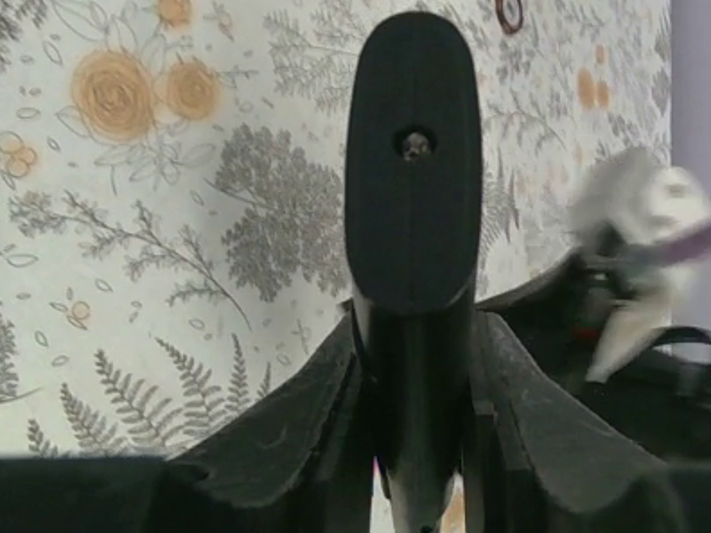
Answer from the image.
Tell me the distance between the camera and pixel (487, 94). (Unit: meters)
approx. 0.574 m
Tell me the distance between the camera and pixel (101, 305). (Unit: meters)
approx. 0.337 m
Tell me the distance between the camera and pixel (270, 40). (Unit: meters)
approx. 0.409 m
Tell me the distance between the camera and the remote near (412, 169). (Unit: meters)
approx. 0.081 m
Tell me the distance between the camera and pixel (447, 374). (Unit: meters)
approx. 0.091 m
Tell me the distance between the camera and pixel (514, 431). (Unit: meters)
approx. 0.085 m
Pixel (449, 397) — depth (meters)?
approx. 0.098 m
